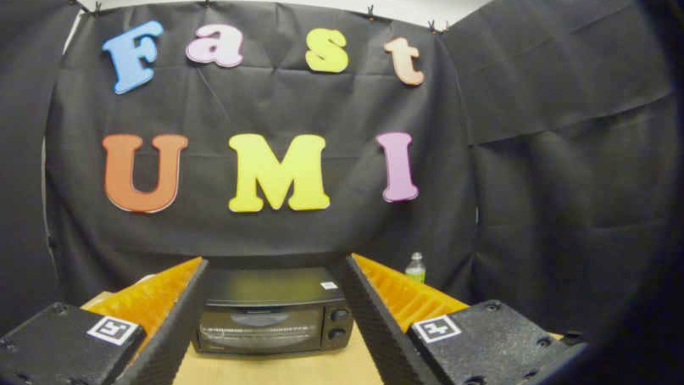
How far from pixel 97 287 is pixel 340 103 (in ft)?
4.122

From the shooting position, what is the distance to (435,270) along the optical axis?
1135 millimetres

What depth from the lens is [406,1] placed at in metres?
1.378

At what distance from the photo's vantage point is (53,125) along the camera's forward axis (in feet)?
1.694

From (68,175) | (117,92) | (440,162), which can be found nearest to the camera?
(68,175)

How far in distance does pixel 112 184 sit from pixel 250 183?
1.606 feet

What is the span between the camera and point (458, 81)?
50.91 inches

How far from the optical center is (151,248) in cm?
71.2

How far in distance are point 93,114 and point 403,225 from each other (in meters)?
1.296

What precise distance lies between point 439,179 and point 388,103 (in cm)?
44.4

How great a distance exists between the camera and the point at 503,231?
107.6cm

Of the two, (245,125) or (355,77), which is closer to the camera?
(245,125)

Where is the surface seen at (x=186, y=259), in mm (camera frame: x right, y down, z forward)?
(-483, 269, 761)

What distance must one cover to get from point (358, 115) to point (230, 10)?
31.04 inches

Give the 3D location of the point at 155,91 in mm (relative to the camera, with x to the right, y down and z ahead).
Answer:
(-659, -407, 744)

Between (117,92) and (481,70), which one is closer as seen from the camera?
(117,92)

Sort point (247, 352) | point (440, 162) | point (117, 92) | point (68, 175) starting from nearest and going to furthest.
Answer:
1. point (247, 352)
2. point (68, 175)
3. point (117, 92)
4. point (440, 162)

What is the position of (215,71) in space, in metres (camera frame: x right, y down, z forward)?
(-0.458, -0.515, 0.843)

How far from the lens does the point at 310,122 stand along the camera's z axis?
99.6 centimetres

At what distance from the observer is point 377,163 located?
1.064 meters

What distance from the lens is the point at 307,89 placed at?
99.0cm

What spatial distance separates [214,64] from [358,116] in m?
0.621

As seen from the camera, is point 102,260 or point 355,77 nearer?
point 102,260
